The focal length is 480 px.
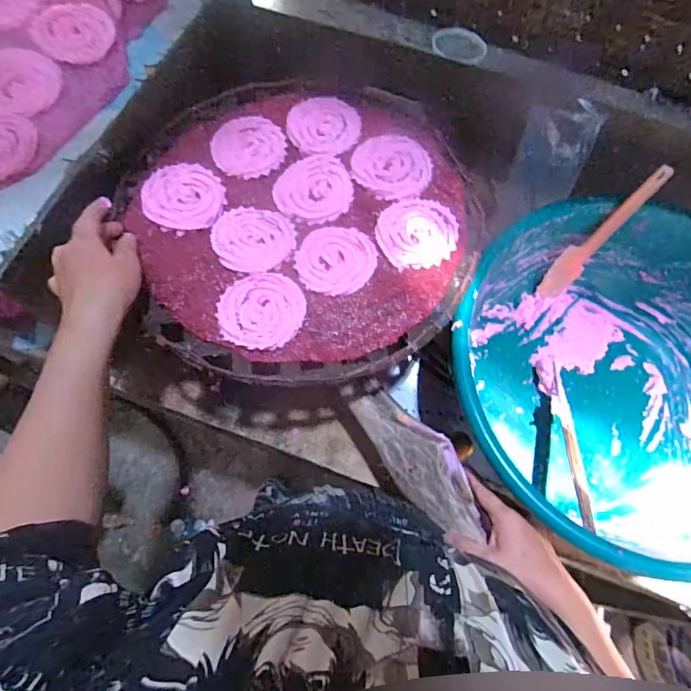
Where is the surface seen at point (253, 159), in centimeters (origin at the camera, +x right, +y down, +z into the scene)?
(-10.1, -20.6, 53.9)

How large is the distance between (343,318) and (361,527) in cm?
19.9

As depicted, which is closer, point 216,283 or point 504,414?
point 216,283

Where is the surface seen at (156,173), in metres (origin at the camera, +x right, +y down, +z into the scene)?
(-0.201, -0.185, 0.528)

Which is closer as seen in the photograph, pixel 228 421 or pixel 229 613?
pixel 229 613

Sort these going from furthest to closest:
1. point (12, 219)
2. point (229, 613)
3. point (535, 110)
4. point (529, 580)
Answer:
point (535, 110) → point (12, 219) → point (529, 580) → point (229, 613)

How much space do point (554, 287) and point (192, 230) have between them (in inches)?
19.13

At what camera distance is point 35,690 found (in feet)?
0.632

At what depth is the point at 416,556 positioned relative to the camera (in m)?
0.328

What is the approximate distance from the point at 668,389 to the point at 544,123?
406 mm

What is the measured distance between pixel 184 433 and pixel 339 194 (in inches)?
40.64

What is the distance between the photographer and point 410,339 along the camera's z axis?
0.453 meters

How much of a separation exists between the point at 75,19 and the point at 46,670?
64.7cm

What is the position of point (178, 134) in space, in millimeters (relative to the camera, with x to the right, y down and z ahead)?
(-188, -241, 558)

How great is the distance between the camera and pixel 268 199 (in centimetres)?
52.3

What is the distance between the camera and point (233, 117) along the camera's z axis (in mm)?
561

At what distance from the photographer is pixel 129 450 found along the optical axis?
137.3 centimetres

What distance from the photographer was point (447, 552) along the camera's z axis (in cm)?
35.1

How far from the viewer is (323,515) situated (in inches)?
13.85

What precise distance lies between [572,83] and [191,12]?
1.887 feet

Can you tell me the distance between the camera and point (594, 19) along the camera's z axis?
26.44 inches

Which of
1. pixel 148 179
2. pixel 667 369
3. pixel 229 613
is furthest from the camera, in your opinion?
pixel 667 369

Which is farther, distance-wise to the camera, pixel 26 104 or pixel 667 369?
pixel 667 369
